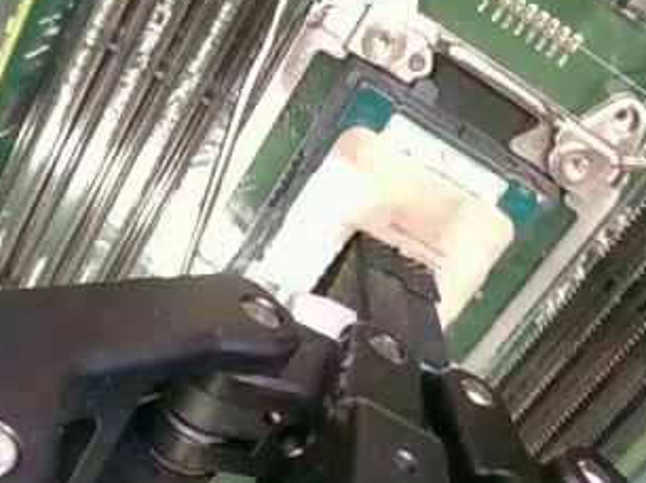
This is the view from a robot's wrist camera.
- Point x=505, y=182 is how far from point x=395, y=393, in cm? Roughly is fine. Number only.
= 8
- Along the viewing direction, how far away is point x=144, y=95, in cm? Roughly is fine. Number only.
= 17
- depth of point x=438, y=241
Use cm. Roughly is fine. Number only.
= 18
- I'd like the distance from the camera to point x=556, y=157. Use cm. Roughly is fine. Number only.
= 17
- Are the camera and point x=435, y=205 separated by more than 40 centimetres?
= No
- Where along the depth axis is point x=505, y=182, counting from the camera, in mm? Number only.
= 176
